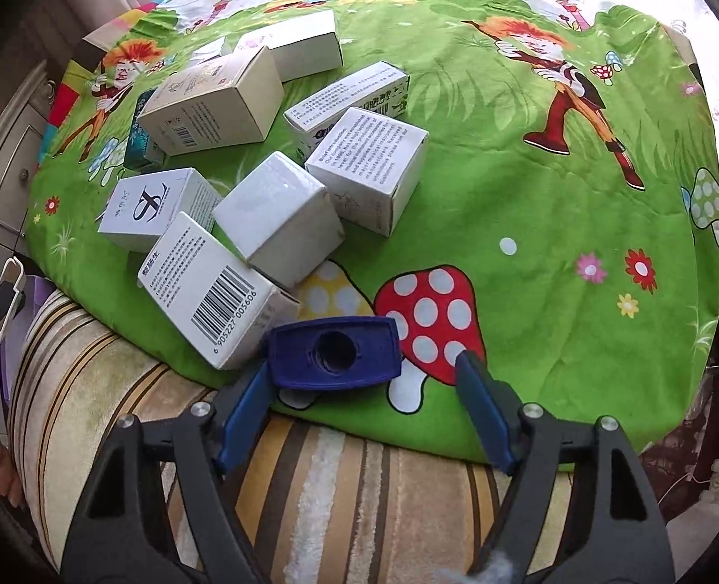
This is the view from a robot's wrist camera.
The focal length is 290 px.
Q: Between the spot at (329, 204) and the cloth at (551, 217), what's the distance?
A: Approx. 12.4 cm
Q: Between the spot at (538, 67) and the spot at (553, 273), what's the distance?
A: Approx. 21.2 cm
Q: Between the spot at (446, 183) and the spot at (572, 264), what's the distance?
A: Approx. 8.5 cm
